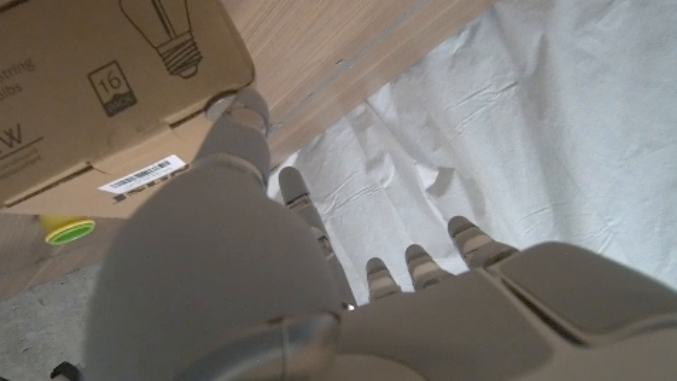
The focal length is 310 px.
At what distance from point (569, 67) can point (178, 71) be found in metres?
0.648

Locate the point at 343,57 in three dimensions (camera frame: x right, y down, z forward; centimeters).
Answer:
(0.6, -16.2, 44.7)

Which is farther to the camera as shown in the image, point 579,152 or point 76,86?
point 579,152

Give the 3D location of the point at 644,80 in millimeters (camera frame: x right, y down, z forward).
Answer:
(484, -157, 534)

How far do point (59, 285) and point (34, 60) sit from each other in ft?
2.600

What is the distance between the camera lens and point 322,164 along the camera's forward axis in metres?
0.872

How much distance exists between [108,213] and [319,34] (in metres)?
0.260

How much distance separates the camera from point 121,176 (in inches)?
7.76

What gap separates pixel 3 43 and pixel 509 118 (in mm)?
724

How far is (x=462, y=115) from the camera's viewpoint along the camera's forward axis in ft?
2.296

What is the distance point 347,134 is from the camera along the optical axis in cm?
82.4

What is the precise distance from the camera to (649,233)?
0.585m

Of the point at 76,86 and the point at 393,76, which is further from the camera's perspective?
the point at 393,76

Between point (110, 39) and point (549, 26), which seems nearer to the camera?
point (110, 39)

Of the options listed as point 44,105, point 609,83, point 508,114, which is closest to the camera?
point 44,105

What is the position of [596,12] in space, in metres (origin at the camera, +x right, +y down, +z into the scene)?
(0.417, -0.262, 0.556)

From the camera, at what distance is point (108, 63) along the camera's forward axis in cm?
17.0

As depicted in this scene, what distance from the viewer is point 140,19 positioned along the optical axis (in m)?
0.174

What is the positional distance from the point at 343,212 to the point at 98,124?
72.4 cm

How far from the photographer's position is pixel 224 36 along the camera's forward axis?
18.0cm

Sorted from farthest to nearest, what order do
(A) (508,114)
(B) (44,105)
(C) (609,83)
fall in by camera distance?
(A) (508,114), (C) (609,83), (B) (44,105)

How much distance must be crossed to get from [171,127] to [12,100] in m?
0.076

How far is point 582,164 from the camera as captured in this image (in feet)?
2.007
